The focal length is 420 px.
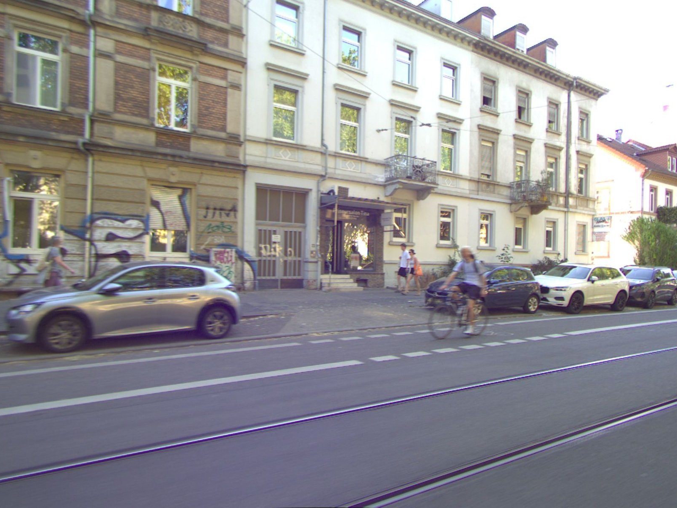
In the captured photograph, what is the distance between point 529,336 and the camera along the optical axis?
28.6 feet

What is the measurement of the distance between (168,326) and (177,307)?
365 millimetres

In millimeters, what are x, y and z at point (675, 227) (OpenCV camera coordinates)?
(27609, -2109, 35045)

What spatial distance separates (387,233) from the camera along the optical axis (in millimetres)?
18618

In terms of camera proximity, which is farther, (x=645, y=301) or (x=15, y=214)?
(x=645, y=301)

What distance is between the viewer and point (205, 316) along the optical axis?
7994 mm

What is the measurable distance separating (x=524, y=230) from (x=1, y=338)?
23787mm

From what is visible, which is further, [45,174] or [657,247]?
[657,247]

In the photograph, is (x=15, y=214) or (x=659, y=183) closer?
(x=15, y=214)

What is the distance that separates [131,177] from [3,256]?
13.0 ft

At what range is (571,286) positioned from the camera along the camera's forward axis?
14.3 meters

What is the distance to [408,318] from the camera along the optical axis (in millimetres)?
10941

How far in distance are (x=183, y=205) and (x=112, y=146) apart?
8.76 ft

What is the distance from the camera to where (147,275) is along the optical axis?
28.5ft

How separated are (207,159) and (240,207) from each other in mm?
1971

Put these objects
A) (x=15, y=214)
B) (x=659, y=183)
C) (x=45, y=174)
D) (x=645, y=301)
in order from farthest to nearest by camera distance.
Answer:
(x=659, y=183) → (x=645, y=301) → (x=15, y=214) → (x=45, y=174)

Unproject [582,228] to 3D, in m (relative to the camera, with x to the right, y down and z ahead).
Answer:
(15.58, -1.58, 27.14)

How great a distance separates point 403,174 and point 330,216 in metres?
3.89

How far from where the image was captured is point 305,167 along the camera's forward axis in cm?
1600

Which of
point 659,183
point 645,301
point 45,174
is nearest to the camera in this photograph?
point 45,174

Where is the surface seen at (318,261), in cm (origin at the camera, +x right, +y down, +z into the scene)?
(-81, 29, 1644)

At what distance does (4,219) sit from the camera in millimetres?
11249

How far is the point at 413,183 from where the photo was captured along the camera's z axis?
1876cm
